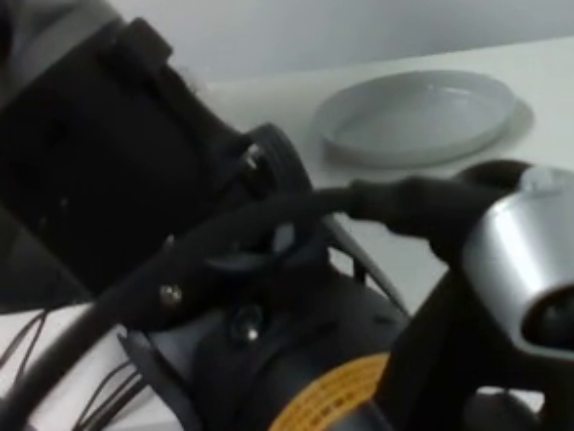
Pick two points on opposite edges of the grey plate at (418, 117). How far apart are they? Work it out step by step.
True size: about 20.5 cm
Edges: (317, 128), (513, 109)
Size in the image = sqrt((513 - 317)^2 + (128 - 109)^2) = 197 px
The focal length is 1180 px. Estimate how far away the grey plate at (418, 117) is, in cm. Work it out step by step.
Depth = focal length * true size / size in the image = 1180 * 20.5 / 197 = 122.8 cm
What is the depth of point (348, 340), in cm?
30.5
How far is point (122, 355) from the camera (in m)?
0.841
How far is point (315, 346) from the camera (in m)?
0.304
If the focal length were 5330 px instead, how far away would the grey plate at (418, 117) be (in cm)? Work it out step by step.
Depth = focal length * true size / size in the image = 5330 * 20.5 / 197 = 554.6 cm
